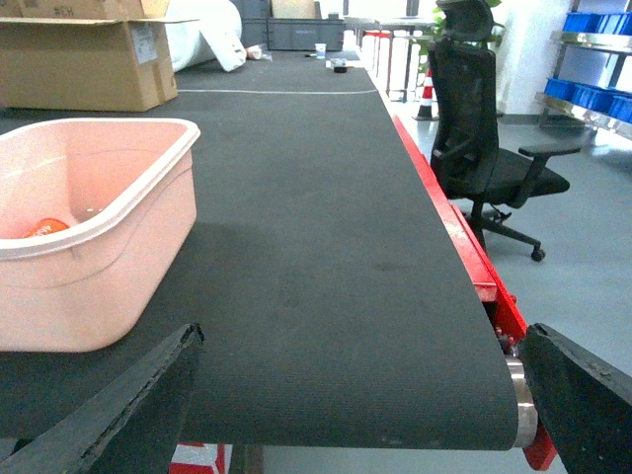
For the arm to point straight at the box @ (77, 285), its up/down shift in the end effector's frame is 0.117 m down.
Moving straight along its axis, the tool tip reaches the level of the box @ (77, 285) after 0.180 m.
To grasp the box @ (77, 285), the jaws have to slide left.
